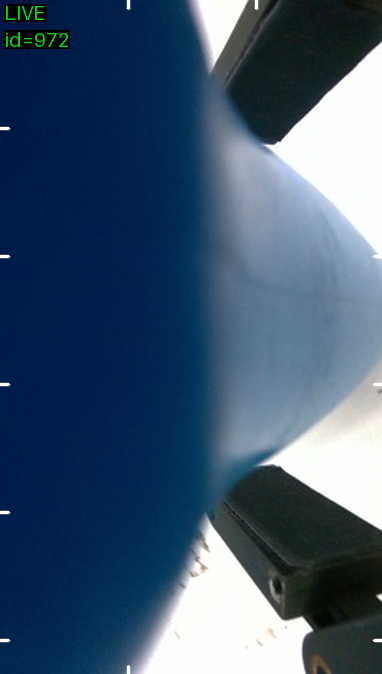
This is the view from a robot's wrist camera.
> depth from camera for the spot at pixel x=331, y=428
6.0 inches
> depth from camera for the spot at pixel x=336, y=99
5.6 inches
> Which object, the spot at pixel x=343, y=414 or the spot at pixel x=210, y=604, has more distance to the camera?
the spot at pixel x=210, y=604
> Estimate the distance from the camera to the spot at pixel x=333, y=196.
5.8 inches
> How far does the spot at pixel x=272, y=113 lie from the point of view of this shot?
3.3 inches
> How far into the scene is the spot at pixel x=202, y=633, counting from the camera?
7.6 inches
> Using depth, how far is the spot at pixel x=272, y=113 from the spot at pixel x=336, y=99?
3.3 inches
